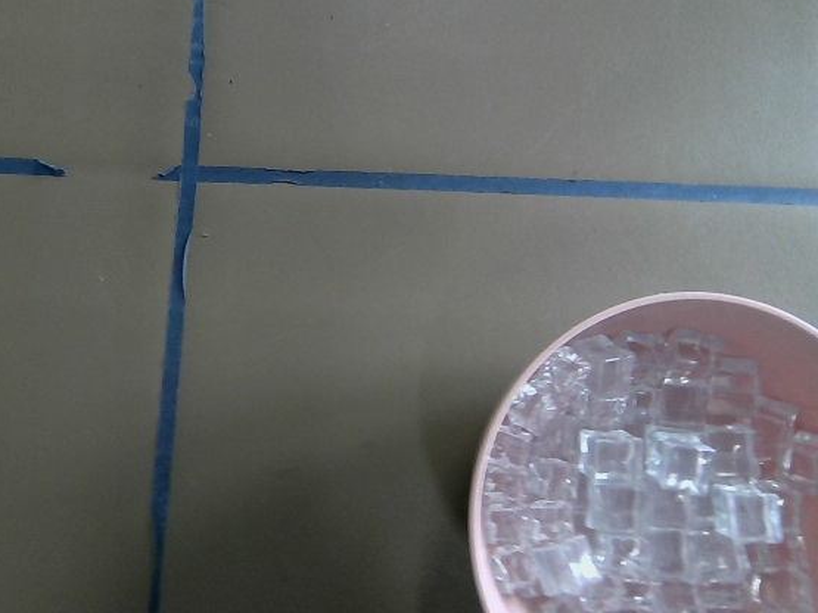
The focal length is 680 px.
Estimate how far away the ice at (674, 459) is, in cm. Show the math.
Actual size ≈ 3.2 cm
Endpoints: (646, 456), (709, 464)
Size in pixels = √((709 − 646)² + (464 − 456)²) = 64 px
Depth = focal length × actual size ÷ size in pixels = 680 × 3.2 ÷ 64 = 34.0 cm
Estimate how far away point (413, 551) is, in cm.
38.6
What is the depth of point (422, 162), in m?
0.413
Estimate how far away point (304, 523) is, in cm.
38.7
